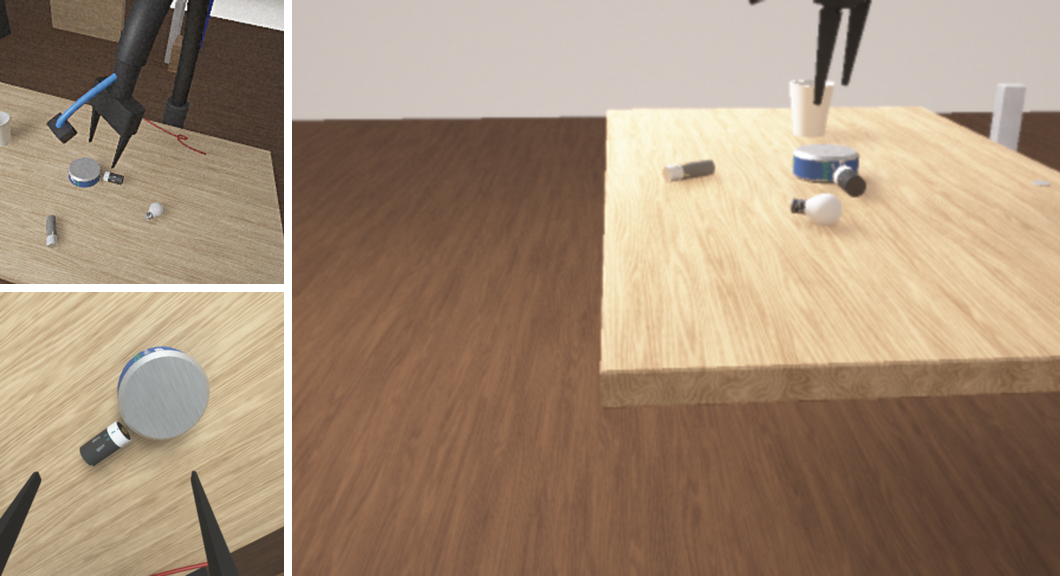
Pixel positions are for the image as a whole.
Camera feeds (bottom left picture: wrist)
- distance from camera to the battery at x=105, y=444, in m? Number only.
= 0.223
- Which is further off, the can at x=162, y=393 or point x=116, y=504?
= point x=116, y=504
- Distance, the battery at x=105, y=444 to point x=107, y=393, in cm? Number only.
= 5.2
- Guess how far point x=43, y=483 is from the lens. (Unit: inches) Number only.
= 10.6
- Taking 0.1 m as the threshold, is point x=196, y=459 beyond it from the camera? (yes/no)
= Yes
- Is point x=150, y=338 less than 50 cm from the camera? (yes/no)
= Yes
